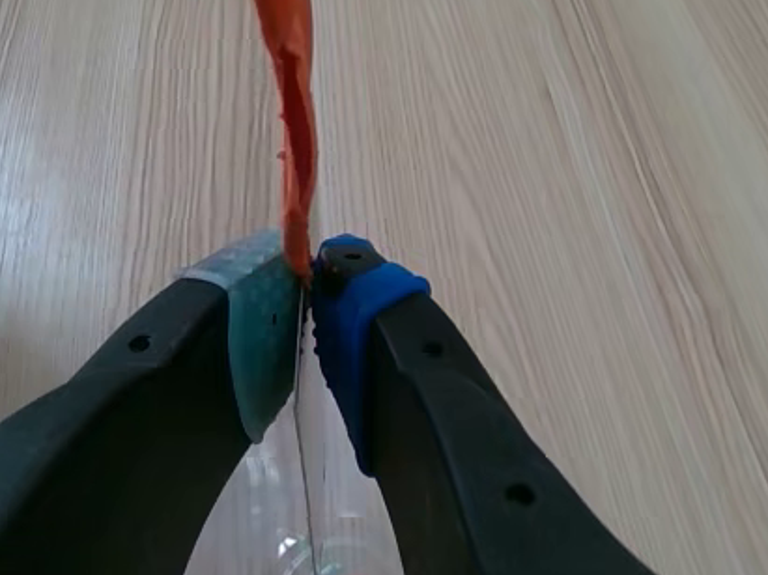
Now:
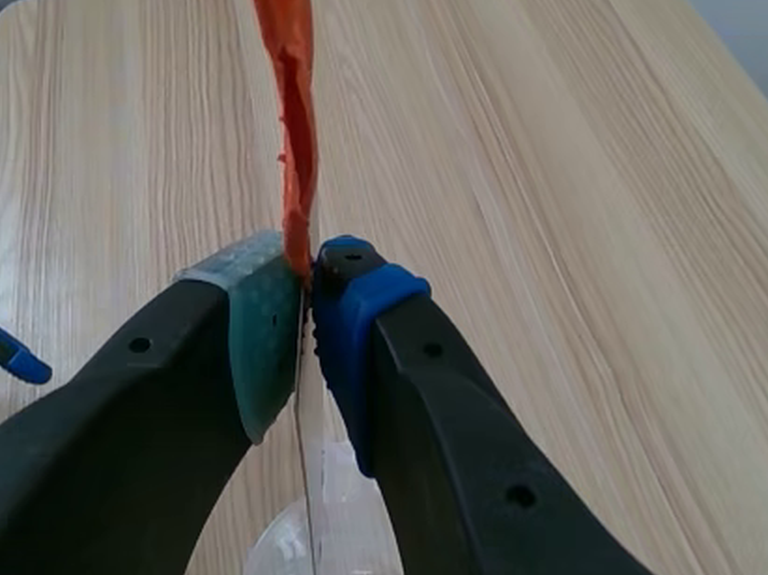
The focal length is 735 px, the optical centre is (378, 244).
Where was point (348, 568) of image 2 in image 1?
[332, 512]
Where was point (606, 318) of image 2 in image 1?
[699, 241]
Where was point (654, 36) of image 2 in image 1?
out of view
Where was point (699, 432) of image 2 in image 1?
out of view
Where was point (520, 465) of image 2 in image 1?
on the gripper
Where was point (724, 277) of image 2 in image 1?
out of view
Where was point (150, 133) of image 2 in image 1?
out of view
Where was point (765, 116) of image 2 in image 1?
out of view
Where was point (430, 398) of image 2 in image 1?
on the gripper
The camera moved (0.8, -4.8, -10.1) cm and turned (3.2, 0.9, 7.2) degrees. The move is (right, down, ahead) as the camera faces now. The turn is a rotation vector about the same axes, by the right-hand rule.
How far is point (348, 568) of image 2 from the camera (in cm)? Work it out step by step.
Match in image 1: (332, 512)
Lens distortion: small
Without the rotation = (332, 512) rotated by (-3.2, -0.9, -7.2) degrees = (357, 564)
Shift in x = 357 − 348 = 9 px, too small to triangulate
Depth by eye ≈ 37.0 cm
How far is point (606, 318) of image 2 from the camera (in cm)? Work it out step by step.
Match in image 1: (699, 241)
Lens distortion: small
Without the rotation = (699, 241) rotated by (-3.2, -0.9, -7.2) degrees = (685, 243)
Shift in x = 685 − 606 = 79 px
Pixels from centre = 685 − 378 = 307 px
Depth = (focal length × move right − pixels from centre × move ahead) / shift = (735 × 0.8 − 307 × (-10.1)) / 79 = (588 − (-3100.7)) / 79 = 3688.7 / 79 = 46.7 cm
